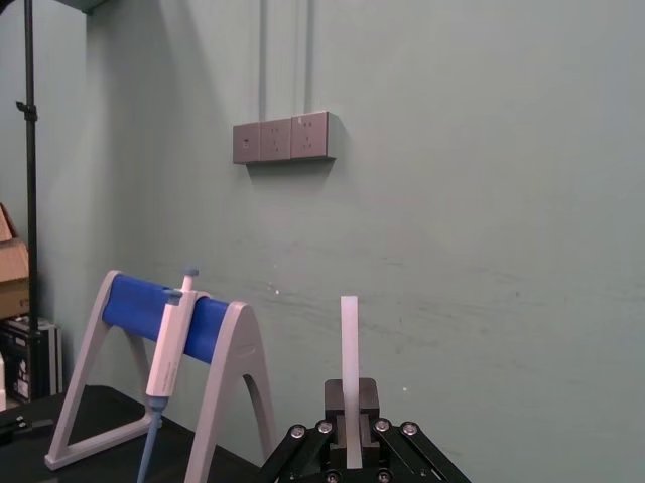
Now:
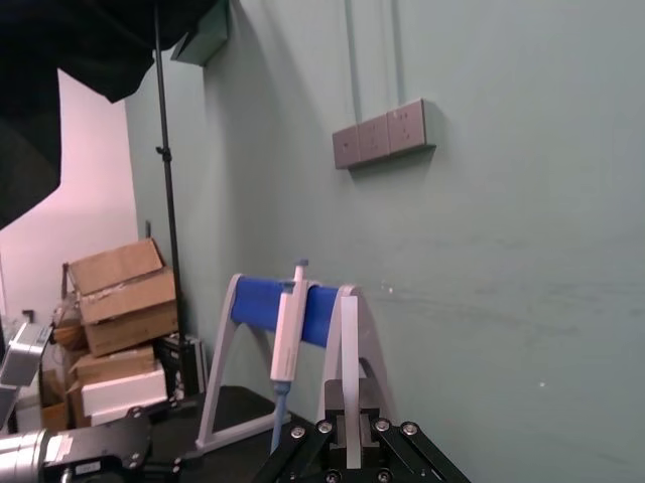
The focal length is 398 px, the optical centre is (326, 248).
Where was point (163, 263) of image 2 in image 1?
[14, 233]
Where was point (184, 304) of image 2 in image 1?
[39, 283]
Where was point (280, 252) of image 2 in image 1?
[163, 239]
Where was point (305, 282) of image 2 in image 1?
[194, 293]
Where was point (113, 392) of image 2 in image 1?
out of view
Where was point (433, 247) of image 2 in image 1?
[323, 255]
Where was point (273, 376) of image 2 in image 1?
[150, 391]
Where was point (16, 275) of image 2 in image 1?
out of view
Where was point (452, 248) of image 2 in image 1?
[339, 258]
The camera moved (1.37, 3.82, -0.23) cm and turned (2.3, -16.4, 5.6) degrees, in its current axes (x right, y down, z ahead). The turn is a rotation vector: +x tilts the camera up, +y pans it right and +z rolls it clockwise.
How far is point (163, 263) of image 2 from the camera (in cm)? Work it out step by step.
Same point in image 1: (14, 233)
Lens distortion: small
With the camera's turn undone = (14, 233) rotated by (-2.3, 16.4, -5.6) degrees = (168, 271)
Parallax in y = 271 − 263 = 8 px, too small to triangulate
Depth ≈ 185.2 cm
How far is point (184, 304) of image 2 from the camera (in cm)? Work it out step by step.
Same point in image 1: (39, 283)
Lens distortion: small
With the camera's turn undone = (39, 283) rotated by (-2.3, 16.4, -5.6) degrees = (189, 312)
Parallax in y = 312 − 304 = 8 px, too small to triangulate
Depth ≈ 189.2 cm
